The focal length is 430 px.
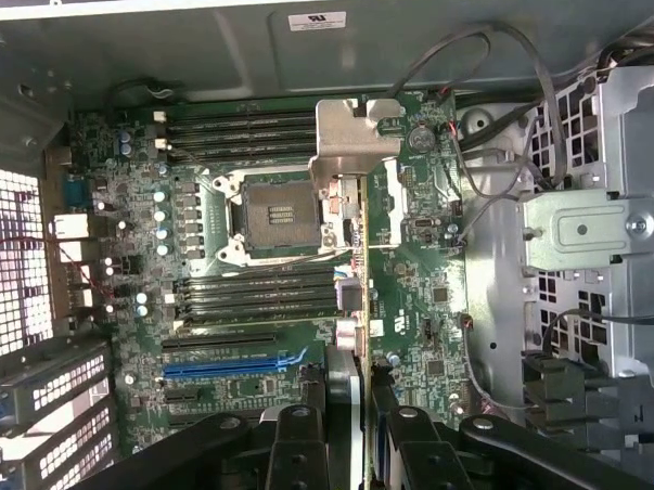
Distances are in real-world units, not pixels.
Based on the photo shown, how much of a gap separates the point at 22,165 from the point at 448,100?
30.8 cm

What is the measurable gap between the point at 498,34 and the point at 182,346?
0.301 metres

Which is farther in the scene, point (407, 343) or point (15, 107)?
point (407, 343)

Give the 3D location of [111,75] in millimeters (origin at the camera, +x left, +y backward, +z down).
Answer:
(136, -269, -107)

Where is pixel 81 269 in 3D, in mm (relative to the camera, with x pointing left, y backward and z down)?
(183, -315, 18)

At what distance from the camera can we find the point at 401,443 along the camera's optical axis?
3.58 inches

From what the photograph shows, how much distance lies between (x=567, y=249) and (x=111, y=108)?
0.329 metres

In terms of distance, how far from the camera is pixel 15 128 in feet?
0.808

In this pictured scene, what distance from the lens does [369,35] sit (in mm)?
245

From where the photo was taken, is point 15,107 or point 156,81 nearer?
point 15,107

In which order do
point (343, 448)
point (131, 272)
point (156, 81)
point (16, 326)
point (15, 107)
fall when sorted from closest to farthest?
point (343, 448) < point (15, 107) < point (16, 326) < point (156, 81) < point (131, 272)

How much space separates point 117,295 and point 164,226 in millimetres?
63

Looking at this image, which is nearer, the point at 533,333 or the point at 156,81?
the point at 156,81

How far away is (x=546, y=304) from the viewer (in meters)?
0.339

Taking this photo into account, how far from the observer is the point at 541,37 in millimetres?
261

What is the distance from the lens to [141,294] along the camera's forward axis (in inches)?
12.73

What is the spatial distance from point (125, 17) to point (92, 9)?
13mm

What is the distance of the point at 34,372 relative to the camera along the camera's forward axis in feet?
0.815

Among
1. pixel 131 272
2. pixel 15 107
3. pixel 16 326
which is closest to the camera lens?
pixel 15 107

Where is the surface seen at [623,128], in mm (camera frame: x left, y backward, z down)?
(-184, -265, -72)

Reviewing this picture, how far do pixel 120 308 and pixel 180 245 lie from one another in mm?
69

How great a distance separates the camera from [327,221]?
0.330 meters

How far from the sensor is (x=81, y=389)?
0.287 m
